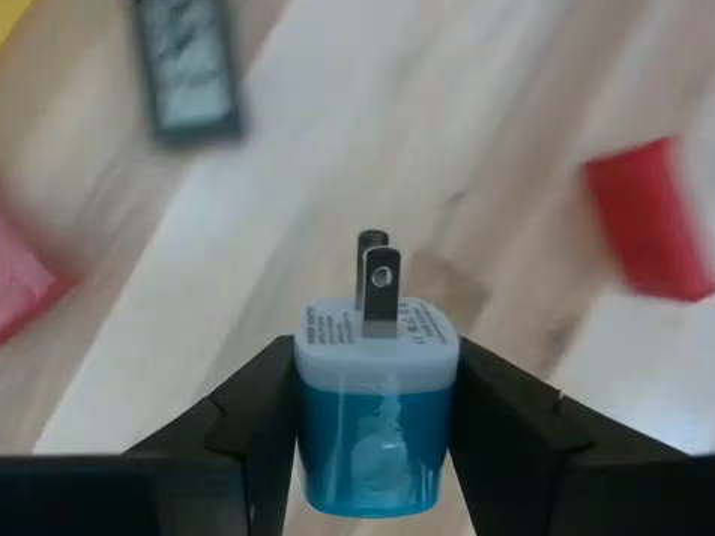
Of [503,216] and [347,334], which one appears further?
[503,216]

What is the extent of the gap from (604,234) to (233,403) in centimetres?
19.3

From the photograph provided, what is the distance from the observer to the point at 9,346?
0.175m

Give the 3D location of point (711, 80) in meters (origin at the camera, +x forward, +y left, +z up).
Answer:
(0.224, -0.157, 0.083)

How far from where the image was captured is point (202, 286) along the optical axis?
0.187 m

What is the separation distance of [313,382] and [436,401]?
2.2 cm

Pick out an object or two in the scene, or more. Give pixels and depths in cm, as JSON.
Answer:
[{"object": "small blue-and-white plug adapter", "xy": [376, 401], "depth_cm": 8.2}]

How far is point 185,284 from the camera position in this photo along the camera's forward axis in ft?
0.610

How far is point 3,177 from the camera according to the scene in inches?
6.74

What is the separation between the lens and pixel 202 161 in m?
0.185

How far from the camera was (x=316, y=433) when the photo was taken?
0.279ft

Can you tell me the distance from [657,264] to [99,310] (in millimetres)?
215

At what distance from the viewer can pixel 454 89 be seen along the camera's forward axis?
0.202 meters

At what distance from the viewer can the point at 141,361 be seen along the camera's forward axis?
18.4 centimetres

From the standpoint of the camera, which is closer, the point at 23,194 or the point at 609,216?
the point at 23,194

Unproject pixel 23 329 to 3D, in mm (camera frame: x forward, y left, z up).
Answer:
(175, 126, -23)

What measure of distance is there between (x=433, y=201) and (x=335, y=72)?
2.56 inches

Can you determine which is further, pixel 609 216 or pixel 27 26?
pixel 609 216
